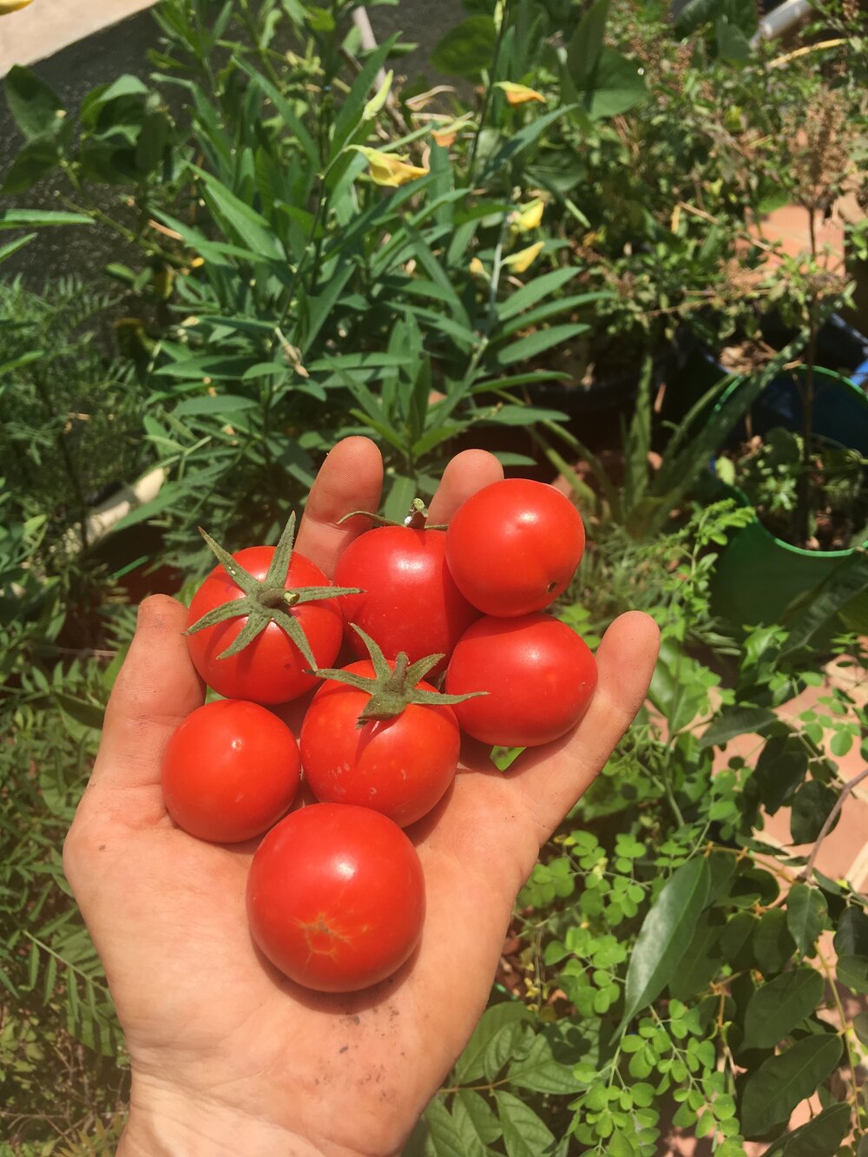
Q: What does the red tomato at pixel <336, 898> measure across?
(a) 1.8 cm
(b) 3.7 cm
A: (b)
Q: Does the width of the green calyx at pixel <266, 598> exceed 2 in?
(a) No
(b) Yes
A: (a)
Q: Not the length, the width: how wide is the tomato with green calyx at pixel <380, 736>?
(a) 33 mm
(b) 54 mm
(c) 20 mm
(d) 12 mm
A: (a)
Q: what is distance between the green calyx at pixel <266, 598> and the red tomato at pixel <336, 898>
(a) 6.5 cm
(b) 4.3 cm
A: (a)
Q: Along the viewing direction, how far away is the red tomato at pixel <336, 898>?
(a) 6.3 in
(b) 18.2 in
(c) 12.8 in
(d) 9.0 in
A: (d)
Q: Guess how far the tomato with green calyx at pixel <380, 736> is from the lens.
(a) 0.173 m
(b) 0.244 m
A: (b)
